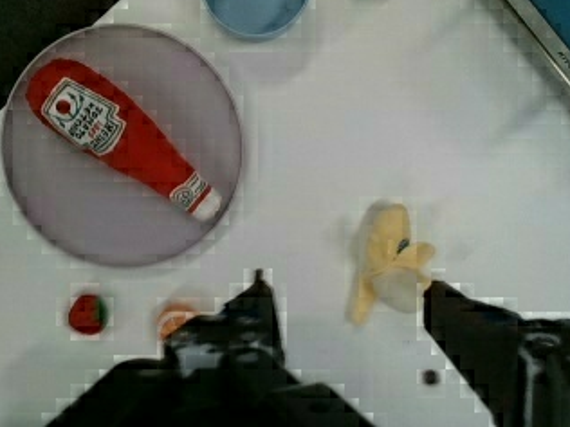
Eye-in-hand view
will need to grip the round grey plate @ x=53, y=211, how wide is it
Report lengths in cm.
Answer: Approximately 24.9 cm
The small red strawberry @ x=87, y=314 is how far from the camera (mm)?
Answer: Approximately 578 mm
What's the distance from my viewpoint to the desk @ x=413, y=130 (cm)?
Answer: Approximately 60.4 cm
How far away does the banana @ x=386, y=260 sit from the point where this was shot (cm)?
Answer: Approximately 59.4 cm
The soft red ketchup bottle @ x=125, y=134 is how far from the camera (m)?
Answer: Approximately 0.540 m
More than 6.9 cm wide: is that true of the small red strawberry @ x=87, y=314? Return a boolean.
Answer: False
